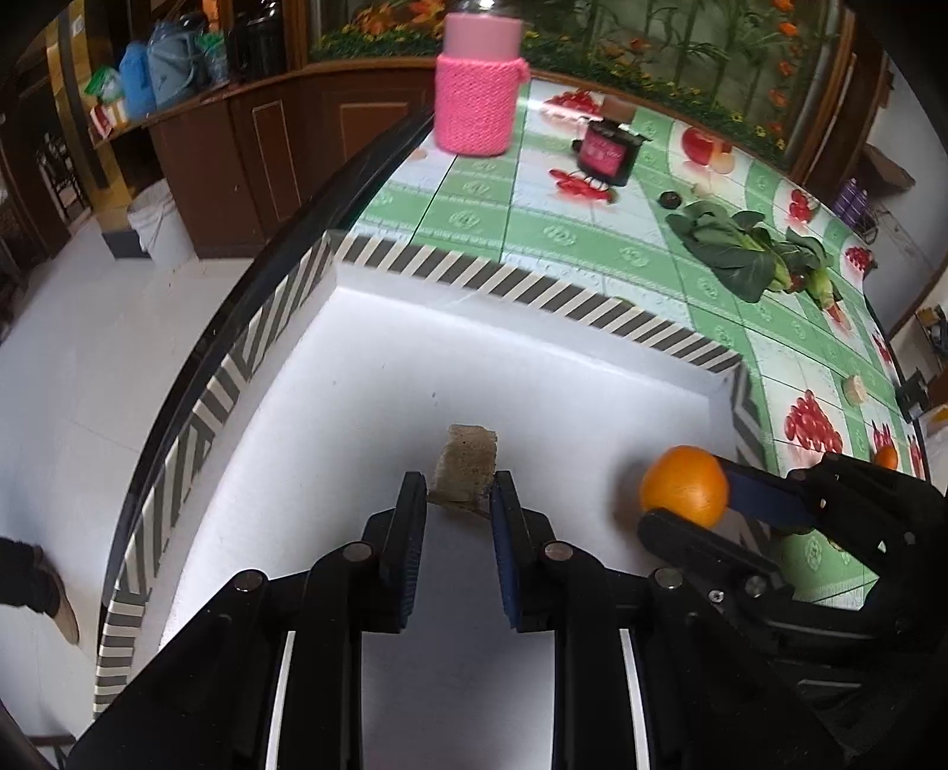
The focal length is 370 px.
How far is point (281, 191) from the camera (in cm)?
109.9
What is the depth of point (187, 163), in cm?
85.9
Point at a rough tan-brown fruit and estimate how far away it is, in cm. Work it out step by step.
Location: (466, 465)
Edge pixels: (456, 509), (478, 426)
Apparent size = √((478 - 456)² + (509 - 426)²) = 86 px
Physical size ≈ 2.8 cm
Depth = focal length · physical size / apparent size = 370 · 2.8 / 86 = 12.0 cm
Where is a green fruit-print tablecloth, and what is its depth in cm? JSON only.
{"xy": [533, 225], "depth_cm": 24.0}
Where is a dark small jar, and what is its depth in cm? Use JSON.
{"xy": [607, 151], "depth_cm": 27.0}
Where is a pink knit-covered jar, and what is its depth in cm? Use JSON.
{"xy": [477, 89], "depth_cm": 23.3}
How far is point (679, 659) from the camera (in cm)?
4.2
